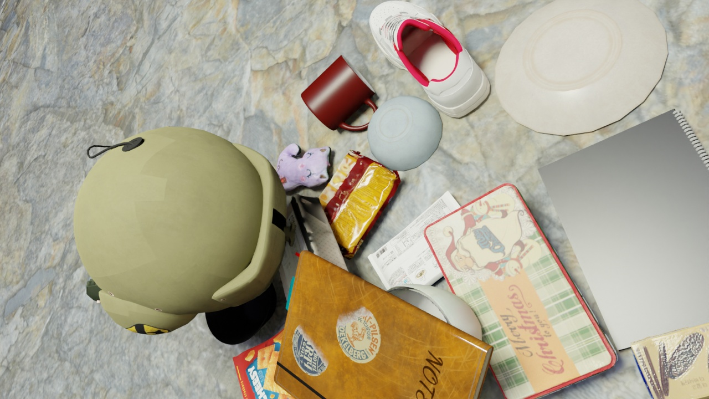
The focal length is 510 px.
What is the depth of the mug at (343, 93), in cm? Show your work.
Opposite edges: (316, 78), (367, 129)
Actual size ≈ 10.4 cm
Size in pixels = √((367 - 316)² + (129 - 78)²) = 72 px
Distance from the camera = focal length · actual size / size in pixels = 510 · 10.4 / 72 = 73.7 cm
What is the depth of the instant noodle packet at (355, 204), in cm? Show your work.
Opposite edges: (396, 171), (342, 254)
Actual size ≈ 13.4 cm
Size in pixels = √((396 - 342)² + (254 - 171)²) = 99 px
Distance from the camera = focal length · actual size / size in pixels = 510 · 13.4 / 99 = 69.0 cm
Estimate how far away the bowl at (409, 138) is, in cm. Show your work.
Opposite edges: (367, 133), (442, 133)
Actual size ≈ 10.0 cm
Size in pixels = 442 - 367 = 75 px
Distance from the camera = focal length · actual size / size in pixels = 510 · 10.0 / 75 = 68.0 cm
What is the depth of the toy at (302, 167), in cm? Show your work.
Opposite edges: (276, 165), (330, 165)
Actual size ≈ 8.0 cm
Size in pixels = 330 - 276 = 54 px
Distance from the camera = focal length · actual size / size in pixels = 510 · 8.0 / 54 = 75.6 cm
